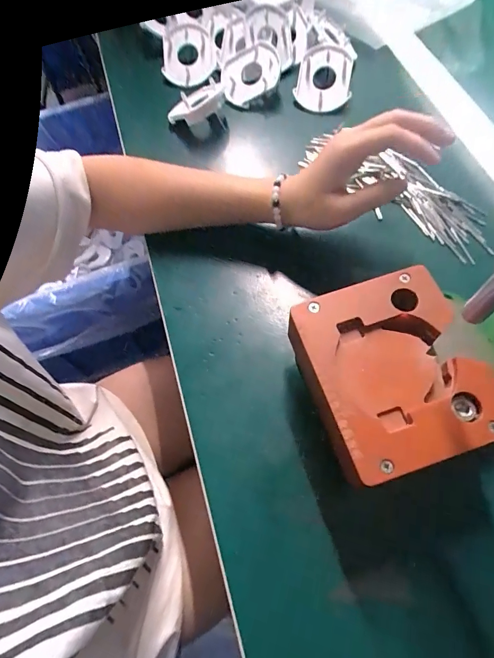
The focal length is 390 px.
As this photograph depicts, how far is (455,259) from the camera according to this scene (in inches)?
13.68

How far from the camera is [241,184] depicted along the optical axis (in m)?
0.328

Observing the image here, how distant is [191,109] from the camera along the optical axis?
0.419 meters

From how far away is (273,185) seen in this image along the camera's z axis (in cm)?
31.6

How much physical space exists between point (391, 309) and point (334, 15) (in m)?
0.442

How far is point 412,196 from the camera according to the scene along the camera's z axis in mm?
380

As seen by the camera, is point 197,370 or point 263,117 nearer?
point 197,370

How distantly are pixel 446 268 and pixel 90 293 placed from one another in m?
0.455

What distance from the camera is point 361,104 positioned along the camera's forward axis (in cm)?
58.0

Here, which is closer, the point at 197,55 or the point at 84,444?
the point at 84,444

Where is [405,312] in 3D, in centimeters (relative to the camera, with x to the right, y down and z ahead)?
(10.4, -1.1, 25.5)

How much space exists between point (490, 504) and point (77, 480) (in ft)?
1.150

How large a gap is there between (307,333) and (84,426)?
30.6 cm

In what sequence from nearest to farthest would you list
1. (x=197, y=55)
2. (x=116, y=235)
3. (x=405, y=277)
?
(x=405, y=277)
(x=197, y=55)
(x=116, y=235)

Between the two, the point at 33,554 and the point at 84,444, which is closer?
the point at 33,554

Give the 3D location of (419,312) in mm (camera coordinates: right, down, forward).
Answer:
(111, -10, 251)

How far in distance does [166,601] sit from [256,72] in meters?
0.570

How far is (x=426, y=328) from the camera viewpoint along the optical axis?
0.818 ft

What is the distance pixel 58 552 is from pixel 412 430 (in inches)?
10.60

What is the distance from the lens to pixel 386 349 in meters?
0.251

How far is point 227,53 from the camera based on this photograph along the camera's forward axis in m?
0.467

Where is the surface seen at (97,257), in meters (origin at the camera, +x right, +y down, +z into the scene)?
(-0.310, -0.148, 0.809)

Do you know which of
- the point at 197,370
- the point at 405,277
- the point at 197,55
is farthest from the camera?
the point at 197,55
